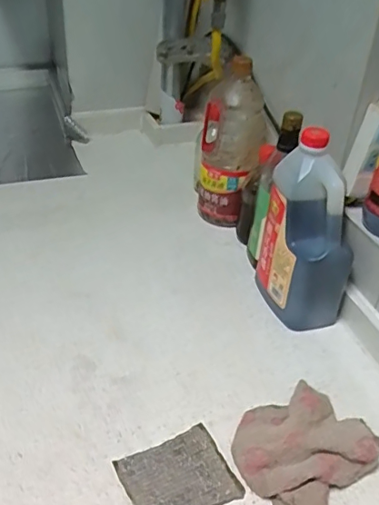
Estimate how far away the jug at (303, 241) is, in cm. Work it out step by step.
Edges: (326, 129), (291, 330)
Physical size ≈ 28.5 cm
Size in pixels = √((326 − 291)² + (330 − 129)²) = 204 px
Focal length ≈ 520 px
Depth = focal length × physical size / size in pixels = 520 × 28.5 / 204 = 72.6 cm
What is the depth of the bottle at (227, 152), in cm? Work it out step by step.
Edges: (247, 56), (219, 227)
Physical size ≈ 31.1 cm
Size in pixels = √((247 − 219)² + (227 − 56)²) = 173 px
Depth = focal length × physical size / size in pixels = 520 × 31.1 / 173 = 93.5 cm
